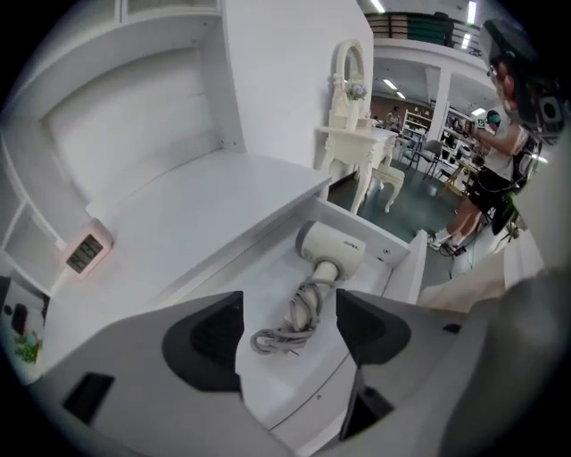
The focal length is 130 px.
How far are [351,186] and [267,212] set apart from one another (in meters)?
1.80

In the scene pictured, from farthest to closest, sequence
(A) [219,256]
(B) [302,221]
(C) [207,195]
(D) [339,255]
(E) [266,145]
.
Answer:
(E) [266,145] > (B) [302,221] > (C) [207,195] > (D) [339,255] > (A) [219,256]

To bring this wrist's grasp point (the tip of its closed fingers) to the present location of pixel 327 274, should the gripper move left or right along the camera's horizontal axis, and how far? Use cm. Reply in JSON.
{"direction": "right", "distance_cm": 5.5}

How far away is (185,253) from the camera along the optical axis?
0.16 meters

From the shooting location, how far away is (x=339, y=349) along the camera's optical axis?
168mm

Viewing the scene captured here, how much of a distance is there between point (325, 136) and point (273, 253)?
124.0 cm

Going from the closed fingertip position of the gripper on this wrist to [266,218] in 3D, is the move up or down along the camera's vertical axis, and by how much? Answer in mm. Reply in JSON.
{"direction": "up", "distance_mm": 69}

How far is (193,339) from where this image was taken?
1.49 inches

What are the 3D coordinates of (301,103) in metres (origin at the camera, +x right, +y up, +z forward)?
(0.094, 0.868, 0.733)

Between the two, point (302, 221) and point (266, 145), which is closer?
point (302, 221)

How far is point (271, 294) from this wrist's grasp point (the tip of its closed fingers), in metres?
0.16

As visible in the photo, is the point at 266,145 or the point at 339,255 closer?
the point at 339,255

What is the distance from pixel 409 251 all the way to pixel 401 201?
1.83m

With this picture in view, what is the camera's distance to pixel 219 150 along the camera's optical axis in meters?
0.55

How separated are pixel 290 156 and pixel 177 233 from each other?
95.7 cm

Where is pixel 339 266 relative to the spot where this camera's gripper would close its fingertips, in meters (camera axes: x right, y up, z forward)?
(0.077, -0.009, 0.098)

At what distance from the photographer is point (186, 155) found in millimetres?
472

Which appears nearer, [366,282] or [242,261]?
[366,282]

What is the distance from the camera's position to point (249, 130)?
2.121ft

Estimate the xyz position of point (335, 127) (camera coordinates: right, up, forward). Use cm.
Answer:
(37.4, 79.8, 88.5)

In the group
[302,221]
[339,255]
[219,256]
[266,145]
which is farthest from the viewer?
[266,145]

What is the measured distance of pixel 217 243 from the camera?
16.9cm

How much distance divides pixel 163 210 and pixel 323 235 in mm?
344

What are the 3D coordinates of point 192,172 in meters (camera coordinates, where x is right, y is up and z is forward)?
(-0.322, 0.188, 0.382)

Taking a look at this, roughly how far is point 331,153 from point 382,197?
3.360 feet

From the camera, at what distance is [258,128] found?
669mm

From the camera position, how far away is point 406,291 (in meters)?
0.14
